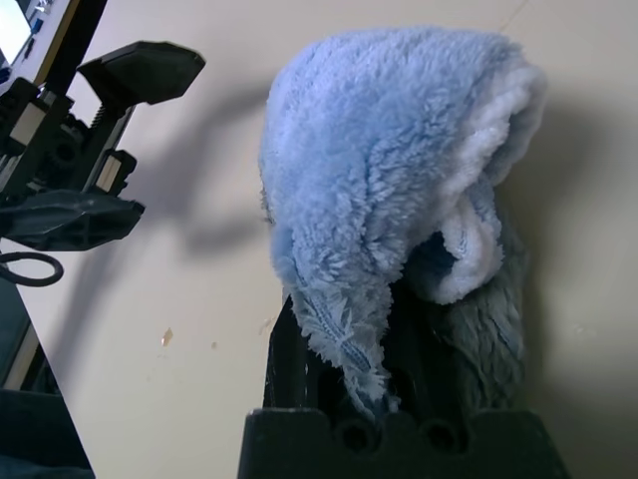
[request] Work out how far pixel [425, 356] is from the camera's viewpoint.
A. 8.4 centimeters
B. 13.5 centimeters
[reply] A
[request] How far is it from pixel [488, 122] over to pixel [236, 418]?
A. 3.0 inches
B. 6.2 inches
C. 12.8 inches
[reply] B
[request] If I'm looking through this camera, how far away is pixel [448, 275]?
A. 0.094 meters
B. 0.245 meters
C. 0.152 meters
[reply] A
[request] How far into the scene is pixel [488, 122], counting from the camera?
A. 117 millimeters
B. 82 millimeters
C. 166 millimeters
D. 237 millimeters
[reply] B
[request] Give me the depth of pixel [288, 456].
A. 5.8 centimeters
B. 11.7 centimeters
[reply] A
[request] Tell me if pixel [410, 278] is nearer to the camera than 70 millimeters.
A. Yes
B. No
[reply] B
